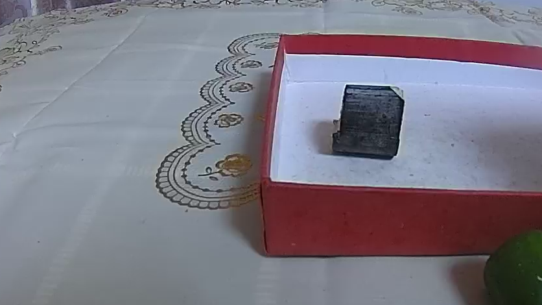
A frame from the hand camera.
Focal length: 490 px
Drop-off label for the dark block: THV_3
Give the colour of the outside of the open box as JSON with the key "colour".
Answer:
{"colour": "red"}
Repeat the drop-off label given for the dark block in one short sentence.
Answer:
The drop-off label for the dark block is THV_3.
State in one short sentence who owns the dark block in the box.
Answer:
I can't tell from the photo who owns the dark block.
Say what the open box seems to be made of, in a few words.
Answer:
Cardboard, by the look of it
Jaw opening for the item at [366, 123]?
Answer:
3.0 cm
